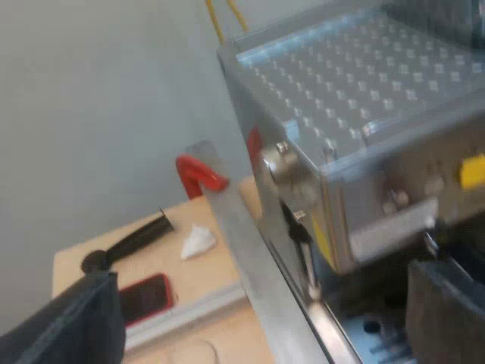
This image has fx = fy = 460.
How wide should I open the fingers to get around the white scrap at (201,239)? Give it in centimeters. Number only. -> 3.6
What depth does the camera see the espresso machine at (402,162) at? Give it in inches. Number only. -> 11.5
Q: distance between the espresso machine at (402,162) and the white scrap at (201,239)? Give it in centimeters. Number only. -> 44.4
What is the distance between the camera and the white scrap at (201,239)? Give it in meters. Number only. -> 0.693
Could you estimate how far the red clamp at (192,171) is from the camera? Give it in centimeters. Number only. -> 75.1
